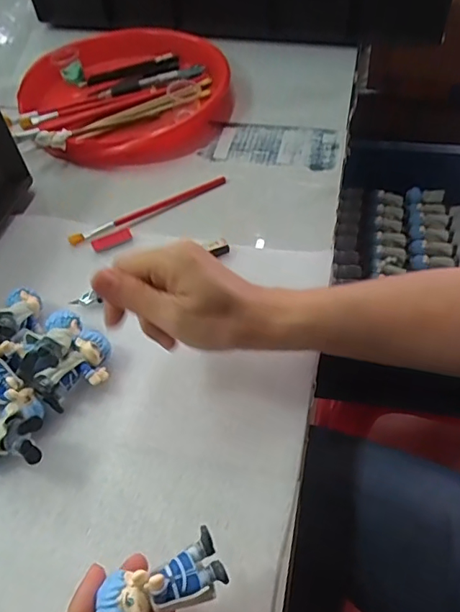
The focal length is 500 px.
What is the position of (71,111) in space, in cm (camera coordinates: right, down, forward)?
(-19.1, -23.4, 60.6)

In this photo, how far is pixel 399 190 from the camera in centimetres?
82.5

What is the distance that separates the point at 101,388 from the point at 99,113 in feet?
1.293

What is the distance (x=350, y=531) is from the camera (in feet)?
1.638

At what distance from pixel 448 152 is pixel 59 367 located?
687mm

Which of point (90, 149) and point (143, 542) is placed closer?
point (143, 542)

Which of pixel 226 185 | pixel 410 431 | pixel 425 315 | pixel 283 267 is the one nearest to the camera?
pixel 425 315

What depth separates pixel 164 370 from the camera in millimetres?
376

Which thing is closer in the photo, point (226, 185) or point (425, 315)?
point (425, 315)

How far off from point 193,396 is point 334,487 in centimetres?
24.2

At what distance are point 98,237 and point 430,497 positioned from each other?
1.333 feet

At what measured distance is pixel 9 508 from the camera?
12.54 inches

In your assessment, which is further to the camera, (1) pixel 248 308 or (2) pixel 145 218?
(2) pixel 145 218

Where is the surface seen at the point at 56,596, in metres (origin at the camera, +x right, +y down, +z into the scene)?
(-0.099, 0.166, 0.283)

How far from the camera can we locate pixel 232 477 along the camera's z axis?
32.1 cm

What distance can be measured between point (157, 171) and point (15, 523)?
38.7 centimetres

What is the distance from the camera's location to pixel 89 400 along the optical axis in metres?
0.364

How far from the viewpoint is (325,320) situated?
12.32 inches

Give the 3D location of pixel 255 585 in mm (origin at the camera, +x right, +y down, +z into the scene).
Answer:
(14, 157, 279)

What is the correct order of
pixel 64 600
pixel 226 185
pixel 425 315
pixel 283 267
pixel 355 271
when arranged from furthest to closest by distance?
pixel 355 271 → pixel 226 185 → pixel 283 267 → pixel 425 315 → pixel 64 600

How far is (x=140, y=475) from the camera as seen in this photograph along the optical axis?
327 millimetres

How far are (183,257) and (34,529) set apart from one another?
19.3 cm

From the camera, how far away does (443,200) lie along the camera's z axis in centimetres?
81.6
